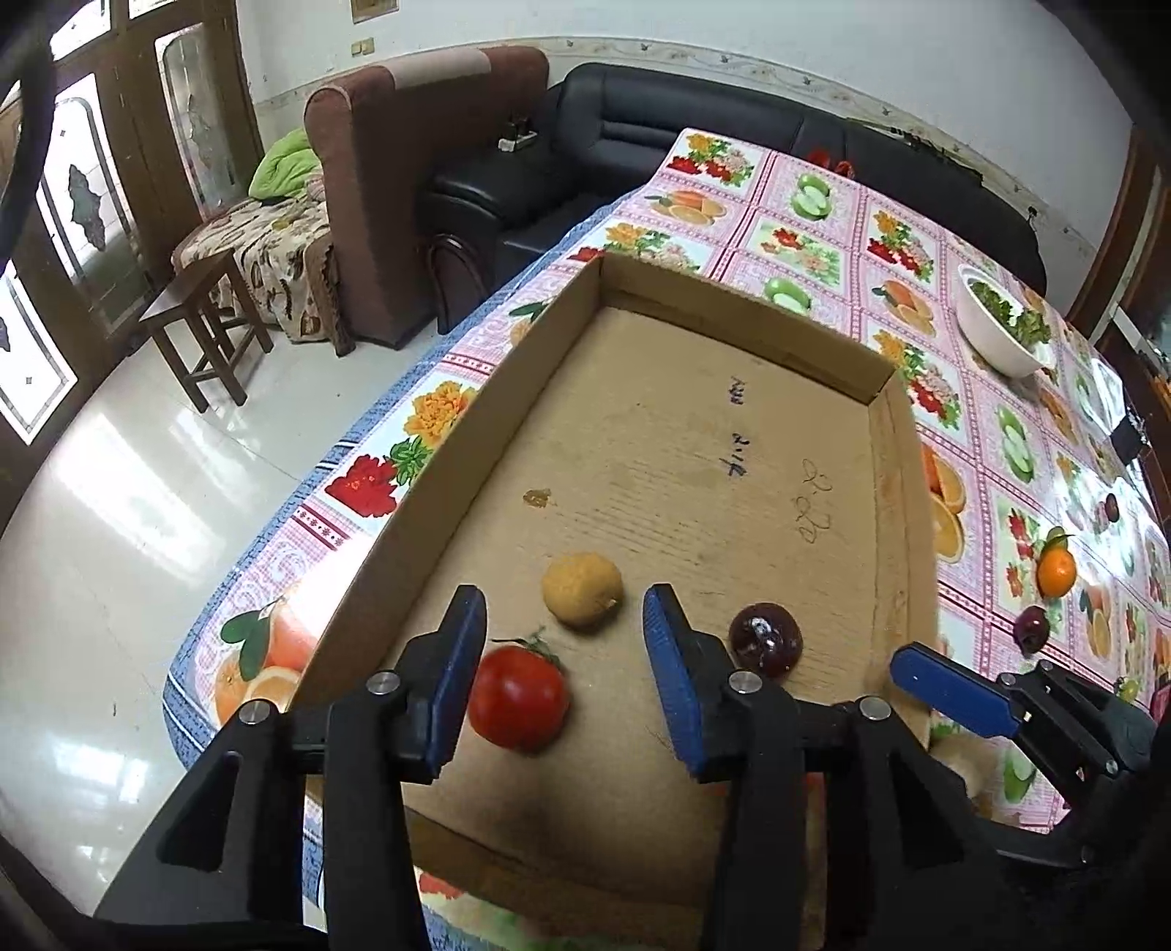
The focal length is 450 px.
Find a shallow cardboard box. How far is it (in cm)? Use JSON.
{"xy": [705, 437], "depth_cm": 21.7}
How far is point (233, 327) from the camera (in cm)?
139.4
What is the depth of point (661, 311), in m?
0.267
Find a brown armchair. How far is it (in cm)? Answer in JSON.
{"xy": [380, 126], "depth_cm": 81.8}
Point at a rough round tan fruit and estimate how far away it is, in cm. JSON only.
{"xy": [579, 586], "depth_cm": 14.9}
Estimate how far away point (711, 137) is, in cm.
41.6
